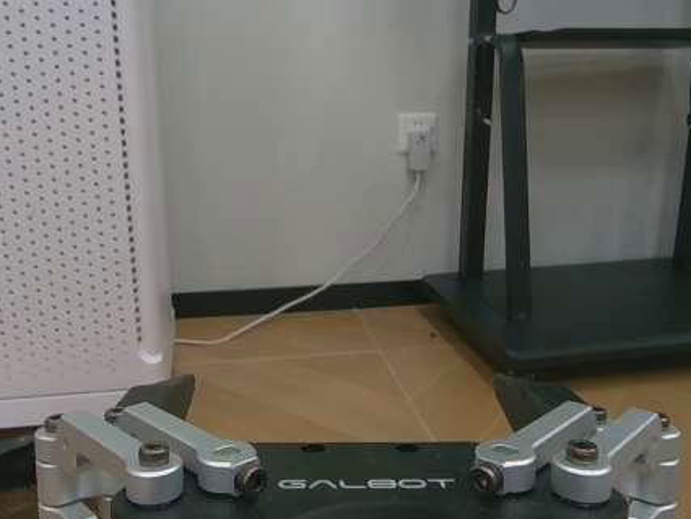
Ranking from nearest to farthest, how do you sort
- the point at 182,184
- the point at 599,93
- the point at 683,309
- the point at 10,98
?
the point at 10,98, the point at 683,309, the point at 182,184, the point at 599,93

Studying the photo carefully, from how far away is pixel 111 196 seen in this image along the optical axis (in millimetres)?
800

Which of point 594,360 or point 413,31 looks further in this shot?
point 413,31

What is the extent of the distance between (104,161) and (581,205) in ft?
3.648

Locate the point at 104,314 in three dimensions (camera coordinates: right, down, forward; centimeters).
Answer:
(-32.1, 7.3, 83.8)

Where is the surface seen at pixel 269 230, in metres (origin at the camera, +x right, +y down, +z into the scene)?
(-0.167, -0.064, 1.386)

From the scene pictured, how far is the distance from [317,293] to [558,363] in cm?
56.3

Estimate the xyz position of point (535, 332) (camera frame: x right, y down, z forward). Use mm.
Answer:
(324, 124, 1115)

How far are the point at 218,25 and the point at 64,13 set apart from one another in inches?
21.87

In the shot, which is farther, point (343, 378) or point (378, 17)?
point (378, 17)

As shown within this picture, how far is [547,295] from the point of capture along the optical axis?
4.244ft

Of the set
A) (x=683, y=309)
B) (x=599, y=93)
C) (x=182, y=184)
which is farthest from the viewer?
(x=599, y=93)

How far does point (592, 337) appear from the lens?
1.105 meters

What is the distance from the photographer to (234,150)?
1326mm

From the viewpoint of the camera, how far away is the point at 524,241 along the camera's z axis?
3.770 ft

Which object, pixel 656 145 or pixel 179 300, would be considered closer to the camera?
pixel 179 300

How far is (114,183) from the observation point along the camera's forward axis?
79.7cm

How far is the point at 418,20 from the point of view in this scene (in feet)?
4.340

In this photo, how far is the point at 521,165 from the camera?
113.0cm

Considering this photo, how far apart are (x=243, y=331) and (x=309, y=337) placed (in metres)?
0.141

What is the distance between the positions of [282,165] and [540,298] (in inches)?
23.32

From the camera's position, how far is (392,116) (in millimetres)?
1367

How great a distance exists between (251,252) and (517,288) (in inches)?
22.40
